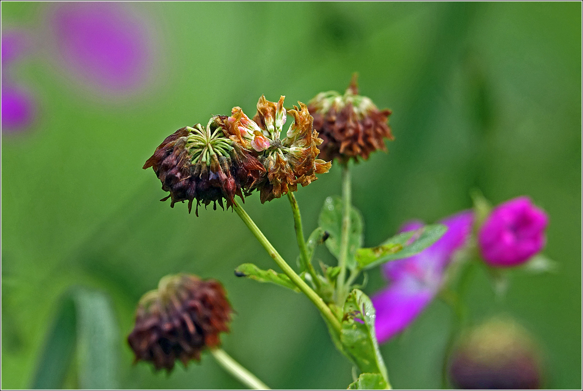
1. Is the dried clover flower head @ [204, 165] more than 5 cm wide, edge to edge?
no
